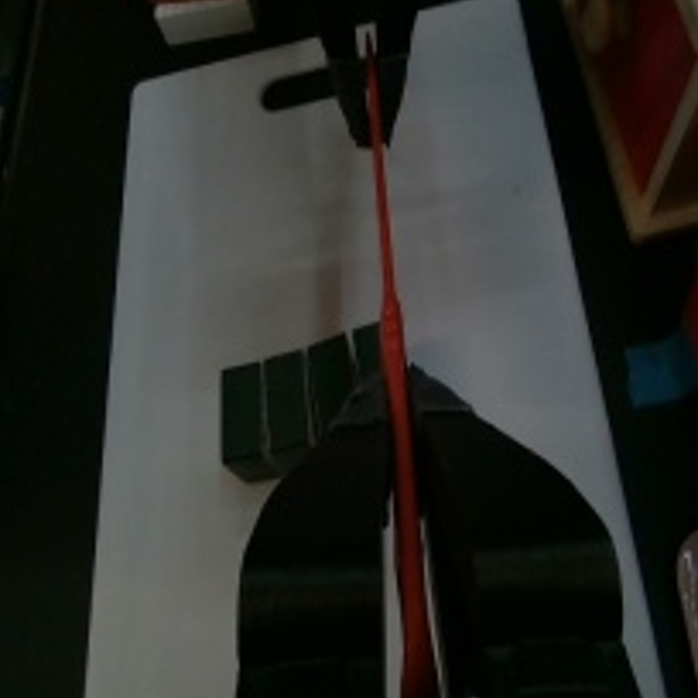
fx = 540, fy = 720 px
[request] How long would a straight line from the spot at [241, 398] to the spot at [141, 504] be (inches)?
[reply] 3.3 inches.
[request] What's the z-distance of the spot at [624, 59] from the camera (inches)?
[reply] 11.0 inches.
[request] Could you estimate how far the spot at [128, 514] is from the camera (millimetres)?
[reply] 306 millimetres.
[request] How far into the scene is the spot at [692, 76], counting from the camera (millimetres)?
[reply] 224 millimetres.
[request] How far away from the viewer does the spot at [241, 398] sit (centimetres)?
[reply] 27.3 centimetres.
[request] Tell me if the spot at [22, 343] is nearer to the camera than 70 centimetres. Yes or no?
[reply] Yes.
